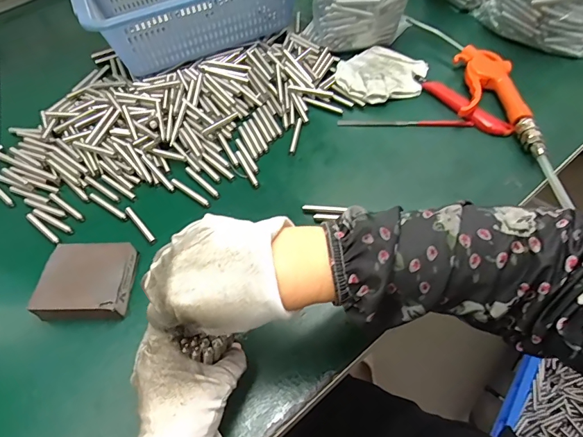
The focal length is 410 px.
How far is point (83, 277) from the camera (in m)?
0.375
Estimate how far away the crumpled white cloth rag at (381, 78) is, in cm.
53.6
